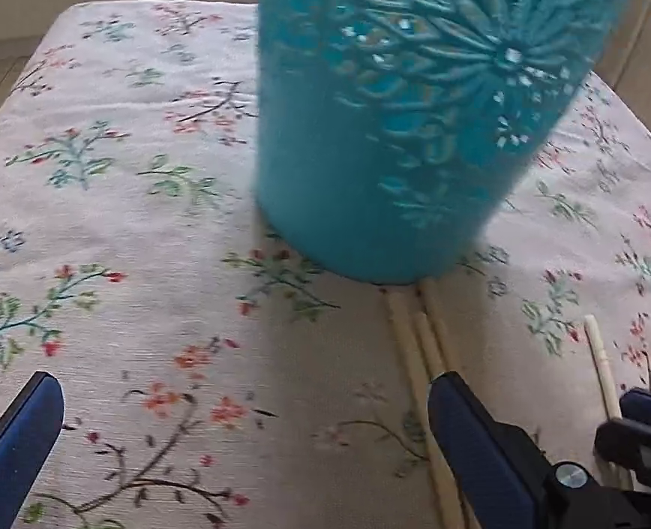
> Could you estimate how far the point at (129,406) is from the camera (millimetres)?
122 mm
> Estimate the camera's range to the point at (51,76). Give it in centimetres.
20.7 cm
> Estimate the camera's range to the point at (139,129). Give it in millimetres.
197 mm
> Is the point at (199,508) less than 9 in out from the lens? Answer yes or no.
yes
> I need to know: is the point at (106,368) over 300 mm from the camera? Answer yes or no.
no
